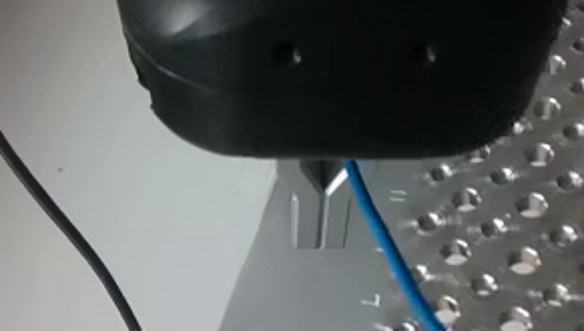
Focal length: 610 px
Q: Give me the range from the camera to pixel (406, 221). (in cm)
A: 21.0 cm
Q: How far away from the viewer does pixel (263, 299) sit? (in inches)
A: 8.2 in
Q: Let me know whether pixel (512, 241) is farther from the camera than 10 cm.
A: yes
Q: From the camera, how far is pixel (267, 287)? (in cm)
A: 21.2 cm
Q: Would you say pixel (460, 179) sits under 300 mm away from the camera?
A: yes
